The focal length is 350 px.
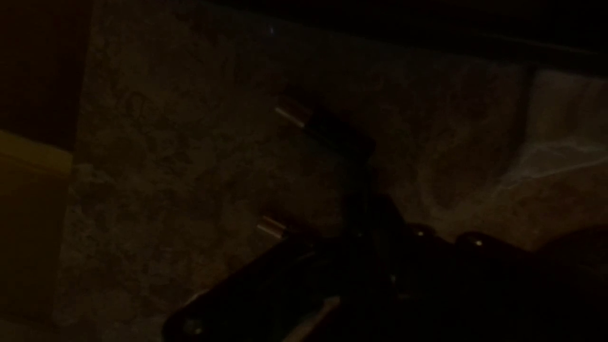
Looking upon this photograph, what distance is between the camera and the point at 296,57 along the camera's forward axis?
5.97 inches

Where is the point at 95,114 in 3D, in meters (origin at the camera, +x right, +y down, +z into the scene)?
(-0.098, -0.027, 0.163)

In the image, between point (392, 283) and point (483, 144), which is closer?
point (392, 283)

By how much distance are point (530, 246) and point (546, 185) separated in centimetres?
3.6

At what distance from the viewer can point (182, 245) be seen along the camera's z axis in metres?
0.189

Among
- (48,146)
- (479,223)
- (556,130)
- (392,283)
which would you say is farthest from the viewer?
(48,146)

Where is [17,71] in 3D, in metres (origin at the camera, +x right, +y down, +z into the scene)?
(-0.568, -0.202, 0.688)

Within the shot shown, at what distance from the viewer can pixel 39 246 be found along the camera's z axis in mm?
509

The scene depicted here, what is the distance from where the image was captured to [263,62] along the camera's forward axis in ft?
0.500

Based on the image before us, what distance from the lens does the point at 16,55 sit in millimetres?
677

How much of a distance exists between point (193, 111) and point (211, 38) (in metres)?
0.033

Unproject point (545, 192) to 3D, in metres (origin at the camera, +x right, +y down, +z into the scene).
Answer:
(0.119, 0.010, 0.174)

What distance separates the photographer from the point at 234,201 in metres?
0.178

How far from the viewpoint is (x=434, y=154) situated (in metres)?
0.167

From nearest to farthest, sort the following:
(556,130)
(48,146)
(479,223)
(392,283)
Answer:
(392,283) < (556,130) < (479,223) < (48,146)

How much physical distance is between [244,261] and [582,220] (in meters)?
0.177

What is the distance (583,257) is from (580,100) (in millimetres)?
87

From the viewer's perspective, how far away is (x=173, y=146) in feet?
0.550

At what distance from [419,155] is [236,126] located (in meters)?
0.088

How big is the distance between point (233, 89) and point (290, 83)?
0.026 meters

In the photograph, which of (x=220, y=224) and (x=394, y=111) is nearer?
(x=394, y=111)

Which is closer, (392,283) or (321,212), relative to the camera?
(392,283)

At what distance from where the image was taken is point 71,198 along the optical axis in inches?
7.07
